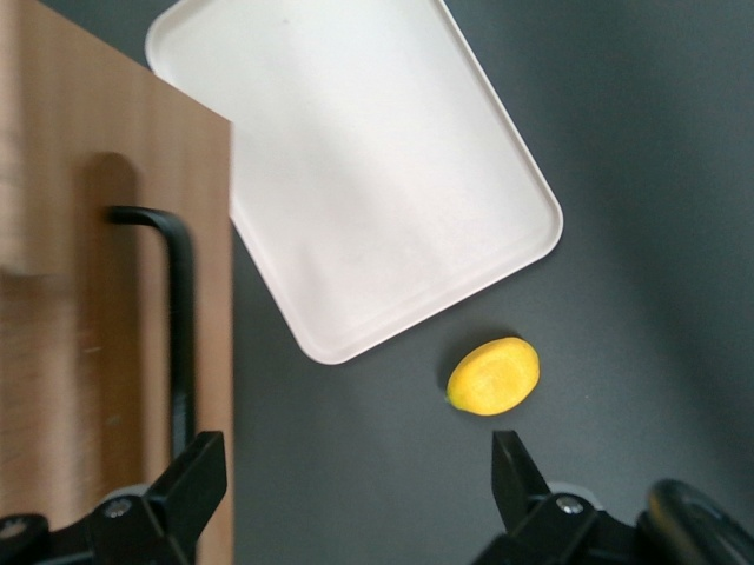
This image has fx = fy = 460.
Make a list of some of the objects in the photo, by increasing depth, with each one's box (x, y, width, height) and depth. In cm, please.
1. wooden cabinet: [0, 0, 233, 564]; 17.2 cm
2. yellow lemon: [447, 337, 93, 79]; 39.2 cm
3. white plastic tray: [146, 0, 416, 364]; 42.9 cm

